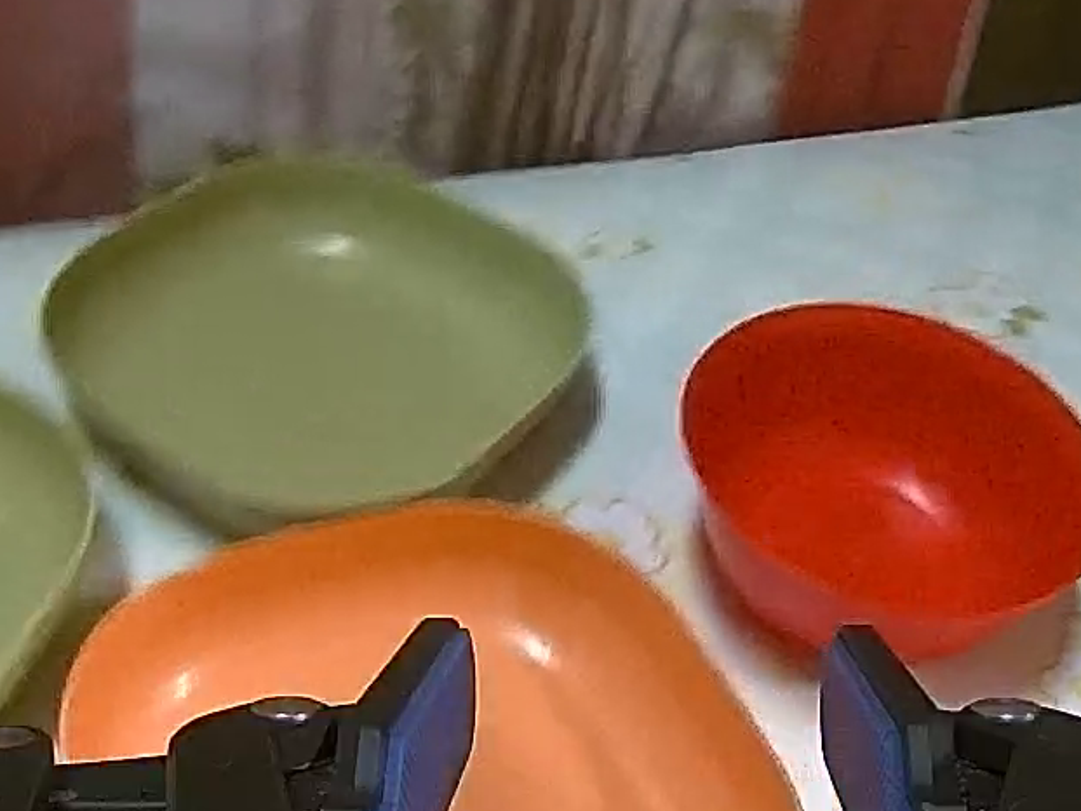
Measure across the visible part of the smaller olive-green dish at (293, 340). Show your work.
True size: about 15.6 cm
Edges: (64, 381), (579, 283)
Size in pixels = sqrt((579 - 64)^2 + (381 - 283)^2) = 524 px
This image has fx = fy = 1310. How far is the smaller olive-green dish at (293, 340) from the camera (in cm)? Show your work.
Distance from the camera = focal length * true size / size in pixels = 1310 * 15.6 / 524 = 39.0 cm
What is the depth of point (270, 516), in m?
0.312
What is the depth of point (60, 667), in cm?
28.7
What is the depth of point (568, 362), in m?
0.367
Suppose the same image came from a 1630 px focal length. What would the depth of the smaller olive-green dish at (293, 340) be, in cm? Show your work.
Distance from the camera = focal length * true size / size in pixels = 1630 * 15.6 / 524 = 48.5 cm
